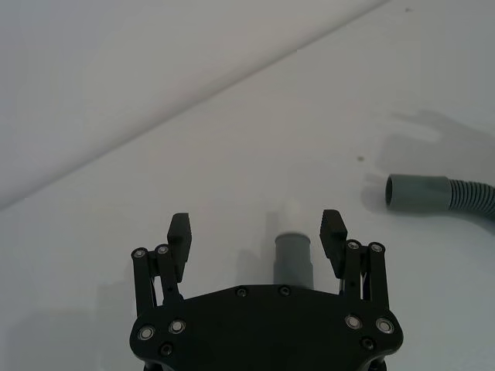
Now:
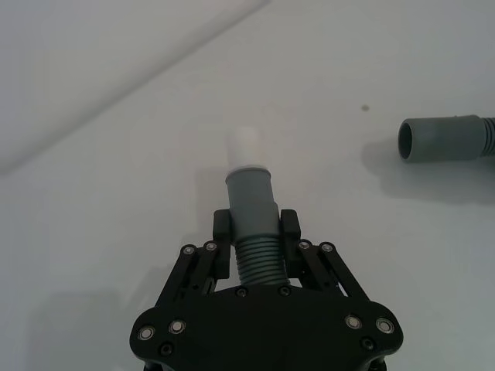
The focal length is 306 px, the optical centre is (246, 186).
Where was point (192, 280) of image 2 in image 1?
on the gripper
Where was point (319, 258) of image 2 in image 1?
on the gripper
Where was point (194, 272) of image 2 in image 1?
on the gripper
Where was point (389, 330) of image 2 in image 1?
on the gripper
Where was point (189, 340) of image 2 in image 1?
on the gripper
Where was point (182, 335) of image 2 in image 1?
on the gripper
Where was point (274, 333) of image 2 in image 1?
on the gripper
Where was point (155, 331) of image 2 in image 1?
on the gripper
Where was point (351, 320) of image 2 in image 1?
on the gripper
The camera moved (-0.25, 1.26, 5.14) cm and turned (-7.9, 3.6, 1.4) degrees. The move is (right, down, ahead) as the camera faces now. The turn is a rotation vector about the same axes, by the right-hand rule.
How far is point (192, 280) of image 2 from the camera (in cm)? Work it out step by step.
Same point in image 1: it moves with the camera, so can't triangulate
Depth ≈ 12.8 cm
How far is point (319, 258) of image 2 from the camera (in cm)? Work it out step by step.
Same point in image 1: it moves with the camera, so can't triangulate
Depth ≈ 14.1 cm
